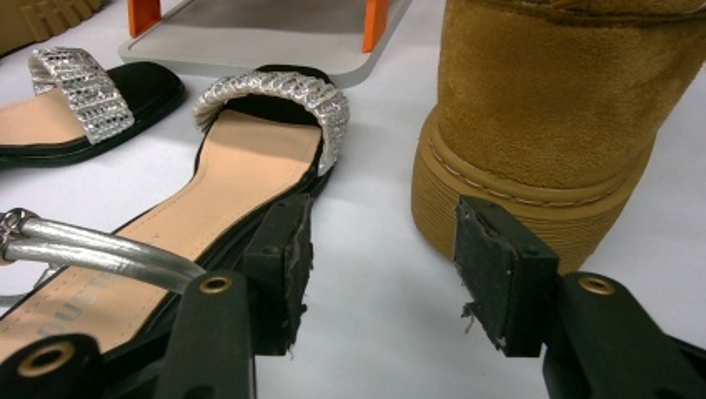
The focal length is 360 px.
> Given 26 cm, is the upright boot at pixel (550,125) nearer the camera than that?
yes
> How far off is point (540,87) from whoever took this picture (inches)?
4.1 in
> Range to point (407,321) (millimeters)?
147 mm
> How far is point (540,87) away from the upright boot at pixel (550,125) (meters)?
0.012 m
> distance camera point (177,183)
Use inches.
8.6 in
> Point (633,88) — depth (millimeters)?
99 mm
